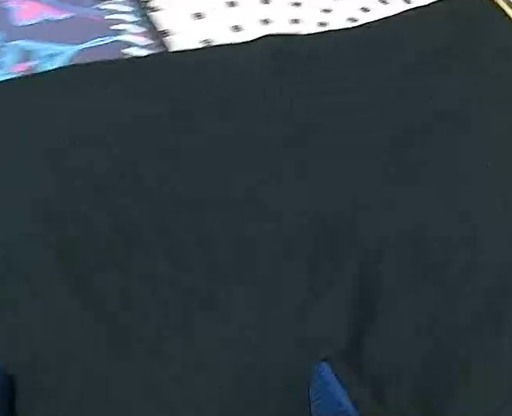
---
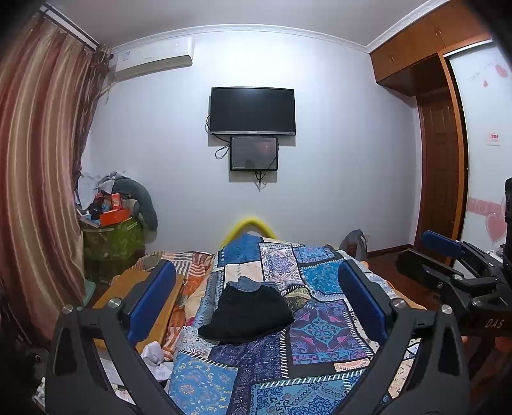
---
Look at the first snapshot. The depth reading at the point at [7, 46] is 0.22m.
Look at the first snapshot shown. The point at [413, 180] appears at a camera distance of 0.19m.
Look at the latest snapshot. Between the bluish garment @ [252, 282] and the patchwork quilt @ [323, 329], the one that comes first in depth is the patchwork quilt.
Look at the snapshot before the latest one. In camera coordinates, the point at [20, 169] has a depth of 0.14m.
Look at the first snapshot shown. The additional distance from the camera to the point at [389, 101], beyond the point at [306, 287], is 0.08m.
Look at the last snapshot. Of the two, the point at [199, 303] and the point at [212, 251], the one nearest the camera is the point at [199, 303].
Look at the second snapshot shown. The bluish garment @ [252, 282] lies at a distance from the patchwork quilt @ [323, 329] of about 0.35m.
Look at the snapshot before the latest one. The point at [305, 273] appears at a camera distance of 0.14m.
